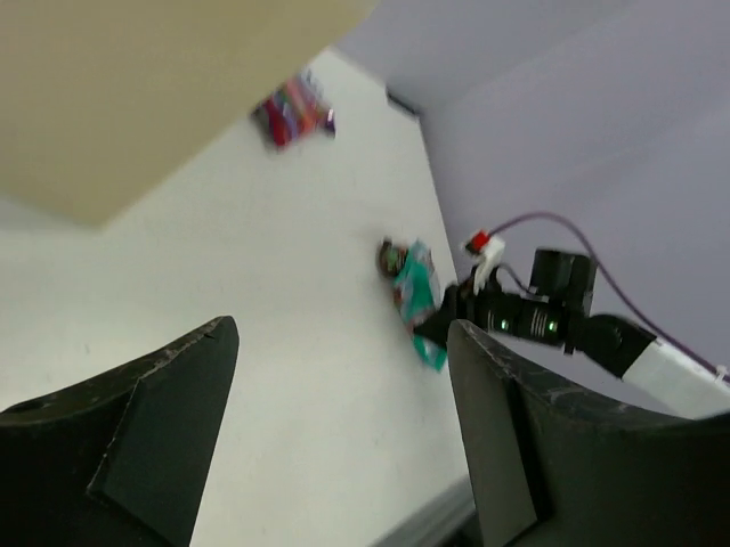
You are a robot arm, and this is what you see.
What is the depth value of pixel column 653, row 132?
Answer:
72.8 centimeters
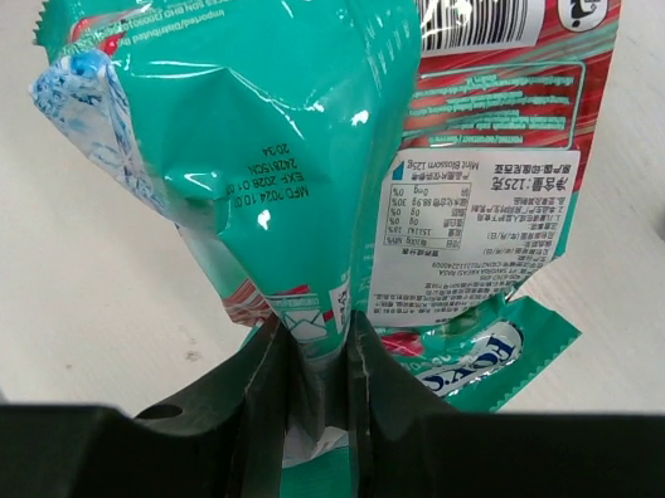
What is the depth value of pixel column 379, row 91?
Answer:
9.3 centimeters
